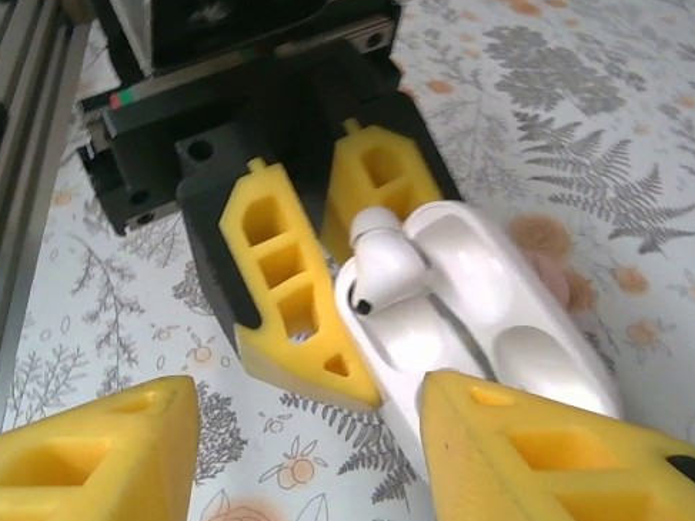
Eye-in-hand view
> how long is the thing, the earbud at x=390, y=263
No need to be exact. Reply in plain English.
Along its longest axis, the earbud at x=390, y=263 measures 2 centimeters.
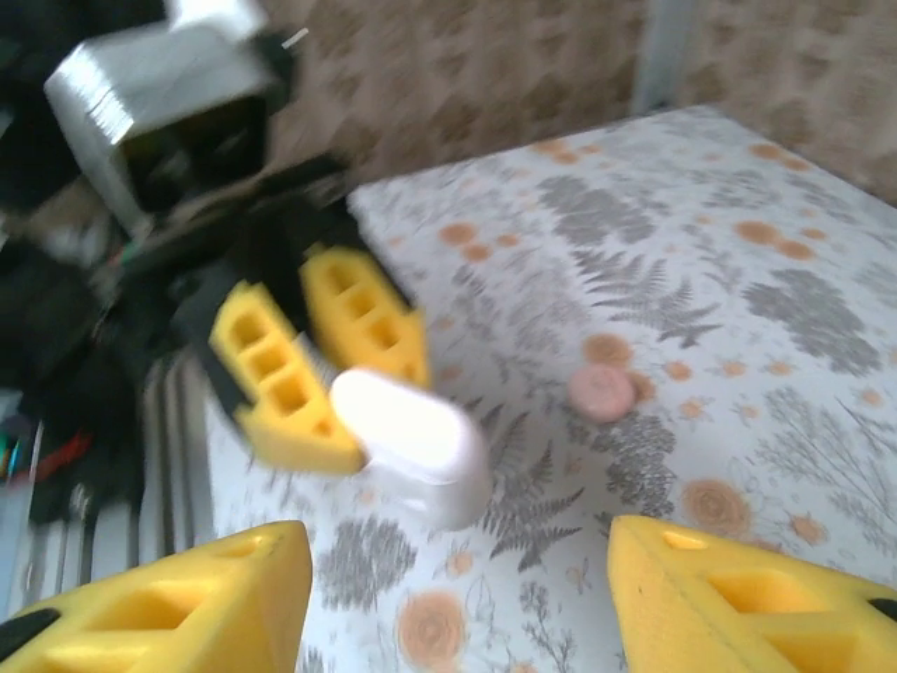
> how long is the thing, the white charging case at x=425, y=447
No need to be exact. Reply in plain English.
Along its longest axis, the white charging case at x=425, y=447 measures 6 centimeters.
